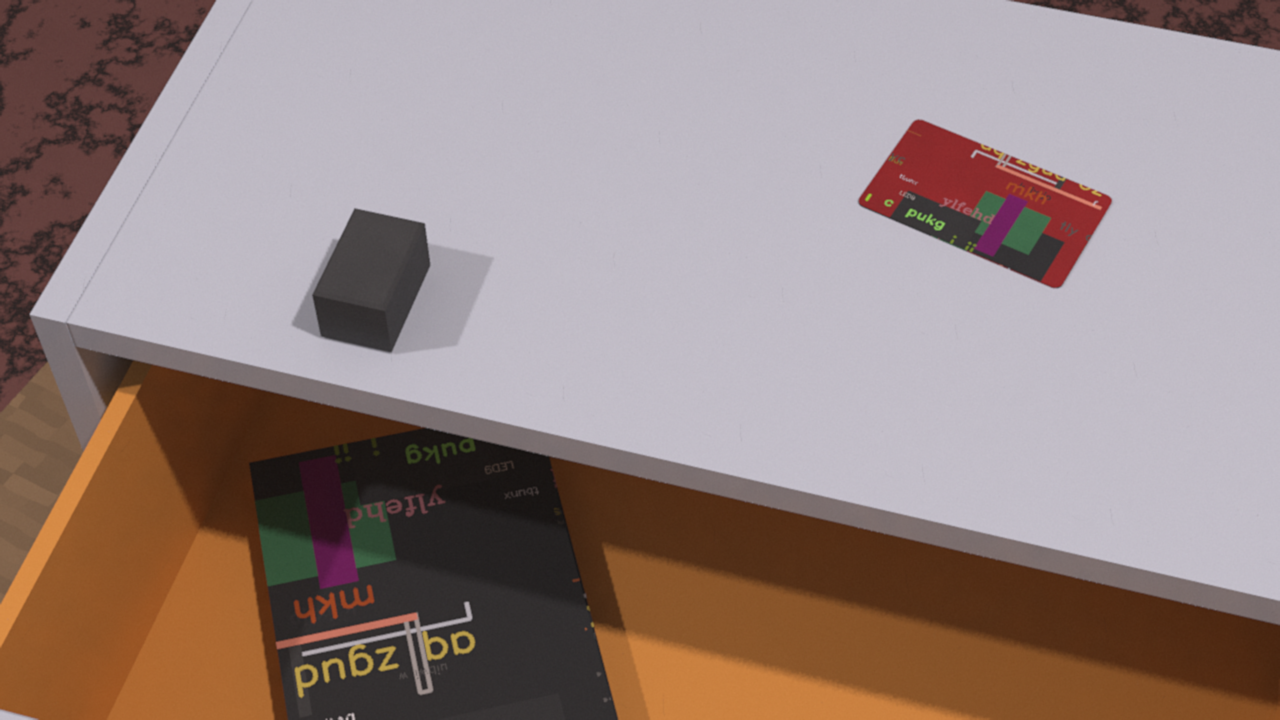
what is distance of the card at column 986, row 203 to the camera
Report lengths in cm. Leave out the unit.
77.6
What's the range from the camera to the point at column 1033, row 0? Report lengths in cm. Leave out the unit.
260.1
Give me the depth of the point at column 1252, row 556. Report lengths in cm. Leave out the unit.
67.9
Could you estimate how far the block at column 372, row 280 is from the camera? Report lengths in cm. Leave out the unit.
71.9
Guess how far the point at column 1060, row 587 is from the lens. Report lengths in cm. Leave out the unit.
85.5
For this image, is the point at column 1168, row 6 less than 200 centimetres away from the camera?
nope
